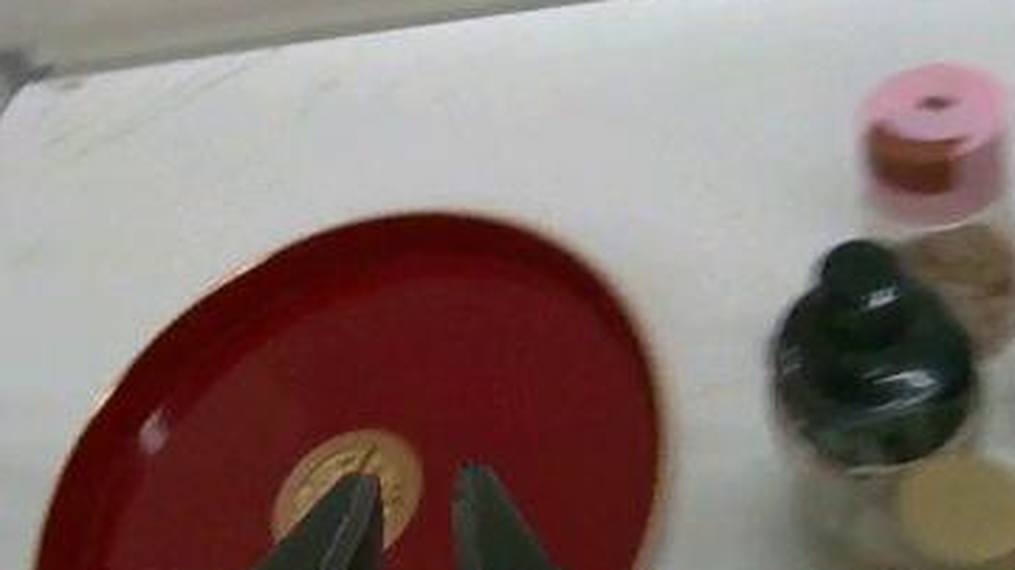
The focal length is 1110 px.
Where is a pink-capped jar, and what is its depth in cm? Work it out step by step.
Pixel: (940, 117)
Endpoints: (874, 220), (1009, 205)
Size in pixels = sqrt((1009 - 874)^2 + (220 - 205)^2) = 136 px
True size ≈ 4.4 cm
Distance from the camera = focal length * true size / size in pixels = 1110 * 4.4 / 136 = 35.9 cm
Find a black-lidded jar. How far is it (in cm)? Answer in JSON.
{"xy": [878, 385], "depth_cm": 30.7}
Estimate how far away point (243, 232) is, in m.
0.642
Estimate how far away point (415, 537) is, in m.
0.469
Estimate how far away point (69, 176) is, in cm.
75.3
